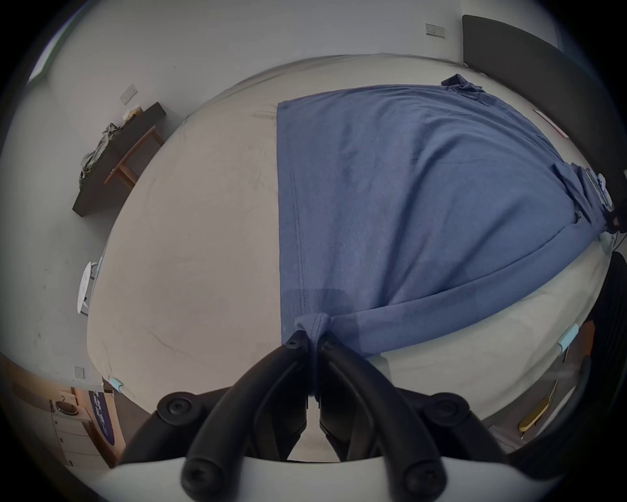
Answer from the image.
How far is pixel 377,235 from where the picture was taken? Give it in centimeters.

~14.3 cm.

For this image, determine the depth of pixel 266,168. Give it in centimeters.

~22.8 cm.

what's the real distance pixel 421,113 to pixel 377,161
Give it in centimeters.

~19.1 cm.

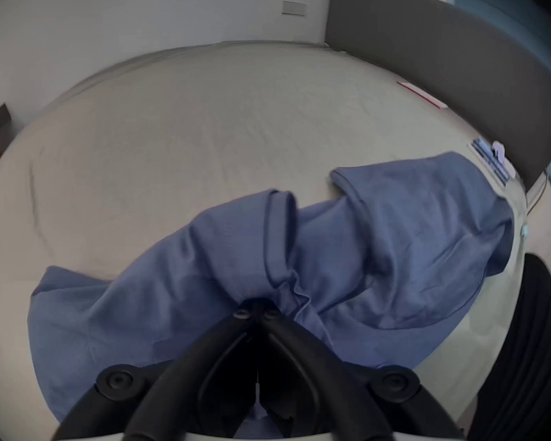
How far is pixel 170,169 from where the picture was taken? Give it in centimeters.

~17.4 cm.

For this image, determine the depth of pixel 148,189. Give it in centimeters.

~15.8 cm.

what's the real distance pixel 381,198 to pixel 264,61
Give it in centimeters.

~55.0 cm.

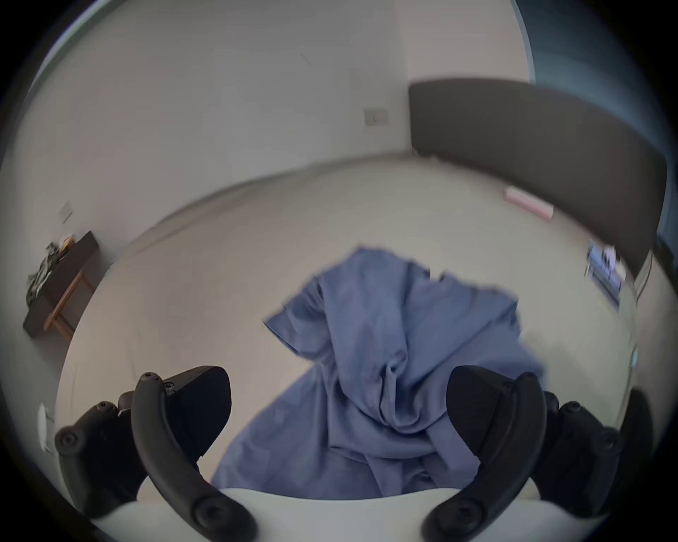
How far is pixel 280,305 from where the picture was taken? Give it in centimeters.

~30.3 cm.

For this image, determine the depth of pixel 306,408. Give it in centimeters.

~18.2 cm.

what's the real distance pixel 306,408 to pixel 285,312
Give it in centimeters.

~14.1 cm.

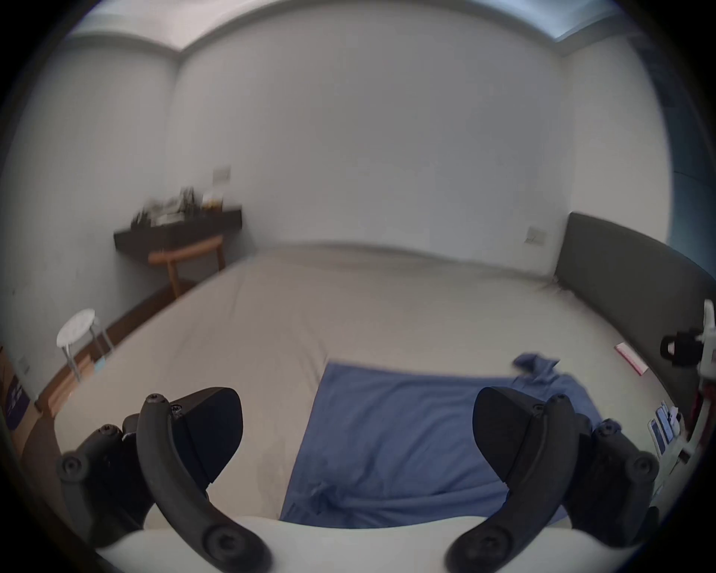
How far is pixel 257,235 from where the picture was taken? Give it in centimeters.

~134.4 cm.

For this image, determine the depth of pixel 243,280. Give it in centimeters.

~80.1 cm.

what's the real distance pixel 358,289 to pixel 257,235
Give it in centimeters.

~97.3 cm.

